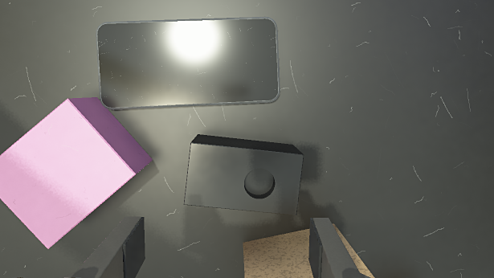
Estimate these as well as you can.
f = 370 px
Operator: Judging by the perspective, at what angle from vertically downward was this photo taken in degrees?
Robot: 8 degrees
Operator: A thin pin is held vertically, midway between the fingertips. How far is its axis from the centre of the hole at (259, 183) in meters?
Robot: 0.022m
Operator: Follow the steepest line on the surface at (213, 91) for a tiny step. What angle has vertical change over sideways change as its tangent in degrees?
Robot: 0 degrees
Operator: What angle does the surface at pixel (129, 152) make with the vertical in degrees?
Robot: 0 degrees
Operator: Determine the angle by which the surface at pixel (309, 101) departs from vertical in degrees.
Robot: 90 degrees
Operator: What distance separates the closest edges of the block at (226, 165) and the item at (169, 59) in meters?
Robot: 0.025m
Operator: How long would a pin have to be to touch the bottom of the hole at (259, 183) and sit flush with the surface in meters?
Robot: 0.011m
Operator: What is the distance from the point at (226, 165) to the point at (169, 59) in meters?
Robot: 0.103m
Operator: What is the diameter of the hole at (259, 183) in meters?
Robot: 0.023m
